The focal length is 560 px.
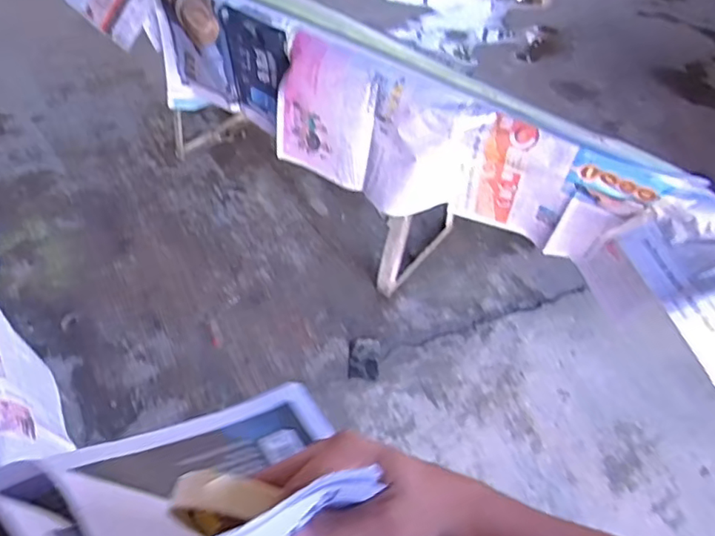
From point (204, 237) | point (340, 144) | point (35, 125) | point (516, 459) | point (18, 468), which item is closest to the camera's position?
point (18, 468)

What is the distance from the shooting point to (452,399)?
1.617 metres

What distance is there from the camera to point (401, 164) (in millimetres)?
1348

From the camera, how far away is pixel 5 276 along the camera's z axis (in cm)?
167.4

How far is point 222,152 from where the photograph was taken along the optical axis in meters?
2.121

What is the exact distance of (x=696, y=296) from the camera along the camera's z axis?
1.105 meters

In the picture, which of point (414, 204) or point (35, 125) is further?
point (35, 125)

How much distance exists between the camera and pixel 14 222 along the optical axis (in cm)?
181.0

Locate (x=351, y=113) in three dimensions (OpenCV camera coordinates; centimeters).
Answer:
(-1.8, -38.2, 135.2)

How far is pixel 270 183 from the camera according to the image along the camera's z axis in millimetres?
2050

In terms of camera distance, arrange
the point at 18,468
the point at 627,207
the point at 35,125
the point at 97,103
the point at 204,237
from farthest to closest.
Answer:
1. the point at 97,103
2. the point at 35,125
3. the point at 204,237
4. the point at 627,207
5. the point at 18,468

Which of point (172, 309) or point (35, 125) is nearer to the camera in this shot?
point (172, 309)

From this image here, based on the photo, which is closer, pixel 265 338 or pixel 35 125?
pixel 265 338

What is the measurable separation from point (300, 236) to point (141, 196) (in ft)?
1.921

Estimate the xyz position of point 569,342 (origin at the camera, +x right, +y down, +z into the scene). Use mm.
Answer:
(639, 221, 1770)

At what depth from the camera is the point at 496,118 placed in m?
1.184

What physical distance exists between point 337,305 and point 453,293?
37.4 centimetres

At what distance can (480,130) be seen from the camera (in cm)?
119.9

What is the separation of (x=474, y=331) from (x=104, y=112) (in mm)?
1770

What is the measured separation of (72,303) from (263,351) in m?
0.605

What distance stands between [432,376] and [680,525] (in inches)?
30.90

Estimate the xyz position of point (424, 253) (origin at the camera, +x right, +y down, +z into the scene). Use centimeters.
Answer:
(21.0, -5.0, 181.1)

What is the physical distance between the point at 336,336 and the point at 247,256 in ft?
1.319
